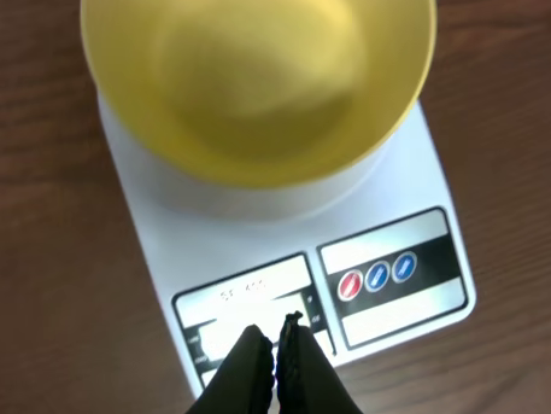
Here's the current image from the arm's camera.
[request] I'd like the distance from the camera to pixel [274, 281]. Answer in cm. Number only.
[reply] 18.8
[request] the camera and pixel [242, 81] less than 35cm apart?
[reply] yes
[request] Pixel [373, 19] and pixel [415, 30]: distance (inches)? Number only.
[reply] 1.1
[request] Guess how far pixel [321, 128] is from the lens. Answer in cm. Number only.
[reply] 16.9
